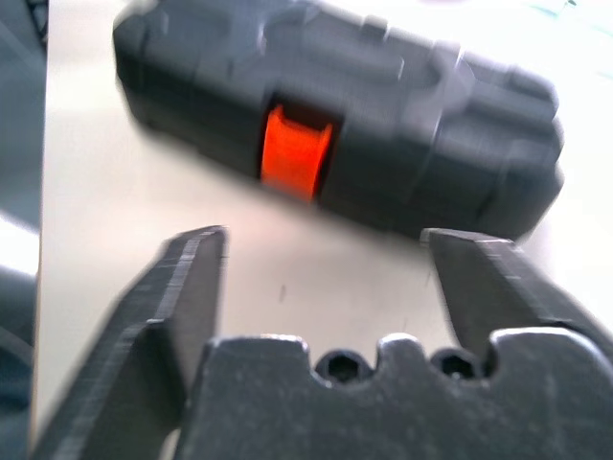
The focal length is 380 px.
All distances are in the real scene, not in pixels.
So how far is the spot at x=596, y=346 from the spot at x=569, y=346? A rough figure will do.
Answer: 1 cm
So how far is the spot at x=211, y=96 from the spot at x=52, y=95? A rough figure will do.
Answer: 13 cm
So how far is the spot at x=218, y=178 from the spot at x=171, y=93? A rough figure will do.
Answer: 5 cm
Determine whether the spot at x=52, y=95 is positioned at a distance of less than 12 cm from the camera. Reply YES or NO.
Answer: NO
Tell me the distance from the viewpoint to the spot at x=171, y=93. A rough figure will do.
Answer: 18 cm
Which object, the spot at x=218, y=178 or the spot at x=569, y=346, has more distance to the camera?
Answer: the spot at x=218, y=178
